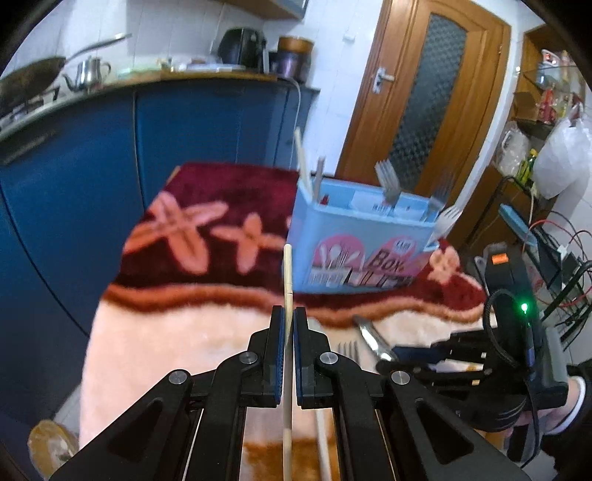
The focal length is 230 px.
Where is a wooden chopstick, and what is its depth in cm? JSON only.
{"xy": [288, 270], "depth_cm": 13.6}
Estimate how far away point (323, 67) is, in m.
1.12
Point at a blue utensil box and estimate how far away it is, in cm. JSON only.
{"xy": [355, 252], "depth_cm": 21.7}
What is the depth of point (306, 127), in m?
1.43
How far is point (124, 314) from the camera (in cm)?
17.7
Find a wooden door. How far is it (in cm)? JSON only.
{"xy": [426, 93], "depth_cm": 92.5}
